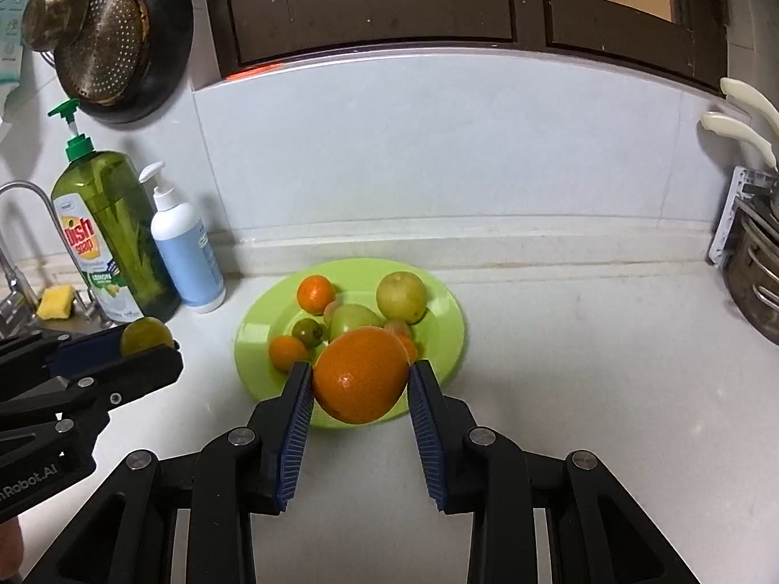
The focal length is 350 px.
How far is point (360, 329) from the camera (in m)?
0.123
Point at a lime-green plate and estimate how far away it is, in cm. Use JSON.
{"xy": [265, 325], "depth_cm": 35.2}
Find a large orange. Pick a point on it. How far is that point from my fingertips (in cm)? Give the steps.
Where the fingertips would meet: at (363, 371), depth ≈ 12.9 cm
Large orange: at (360, 375), depth ≈ 10.8 cm
Ahead = object depth − fingertip depth = 10.8 − 12.9 = -2.1 cm
Right of the fingertips ≈ -0.1 cm
Down from the fingertips ≈ -0.5 cm
Straight-line distance = √(ahead² + right² + down²) = √((-2.1)² + (-0.1)² + (-0.5)²) = 2.2 cm
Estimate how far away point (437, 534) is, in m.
0.184
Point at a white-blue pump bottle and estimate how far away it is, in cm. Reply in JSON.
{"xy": [188, 254], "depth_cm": 35.3}
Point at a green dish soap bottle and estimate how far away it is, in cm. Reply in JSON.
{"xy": [113, 231], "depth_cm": 31.0}
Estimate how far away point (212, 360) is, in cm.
34.0
